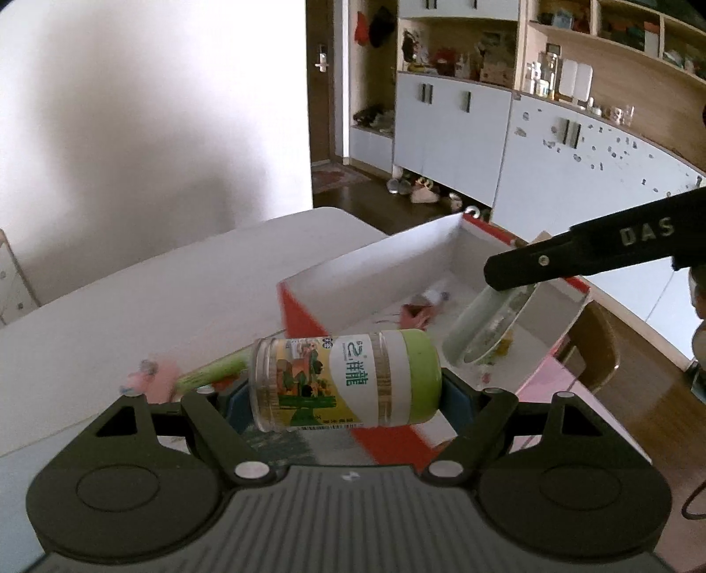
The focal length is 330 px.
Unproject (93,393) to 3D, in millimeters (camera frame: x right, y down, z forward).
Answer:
(-323, 124, 311)

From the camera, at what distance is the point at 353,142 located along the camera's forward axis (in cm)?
272.3

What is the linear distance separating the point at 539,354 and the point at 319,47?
114.11 inches

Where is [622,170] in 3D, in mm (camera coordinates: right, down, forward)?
(1296, -594, 1099)

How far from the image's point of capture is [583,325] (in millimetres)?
393

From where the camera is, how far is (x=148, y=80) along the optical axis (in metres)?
0.761

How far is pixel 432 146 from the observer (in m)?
2.064

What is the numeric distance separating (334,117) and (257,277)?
8.871ft

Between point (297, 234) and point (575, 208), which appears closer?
point (297, 234)

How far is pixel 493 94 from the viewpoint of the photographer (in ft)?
4.950

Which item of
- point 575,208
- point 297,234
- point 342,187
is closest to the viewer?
point 297,234

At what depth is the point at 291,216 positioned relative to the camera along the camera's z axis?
628 millimetres

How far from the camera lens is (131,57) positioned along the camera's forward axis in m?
0.669

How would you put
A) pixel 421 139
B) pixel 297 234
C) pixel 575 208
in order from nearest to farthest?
pixel 297 234 → pixel 575 208 → pixel 421 139

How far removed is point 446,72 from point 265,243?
85.29 inches

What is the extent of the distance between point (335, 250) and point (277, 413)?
43.7cm

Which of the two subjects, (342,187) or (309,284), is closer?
(309,284)

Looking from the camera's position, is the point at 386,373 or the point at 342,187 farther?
the point at 342,187

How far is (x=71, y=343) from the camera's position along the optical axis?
0.370 metres

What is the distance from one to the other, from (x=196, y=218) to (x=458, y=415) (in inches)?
48.30

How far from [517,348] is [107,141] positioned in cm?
120.1

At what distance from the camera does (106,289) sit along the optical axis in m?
0.464

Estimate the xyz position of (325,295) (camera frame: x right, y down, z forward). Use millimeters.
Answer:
(-26, 1, 348)
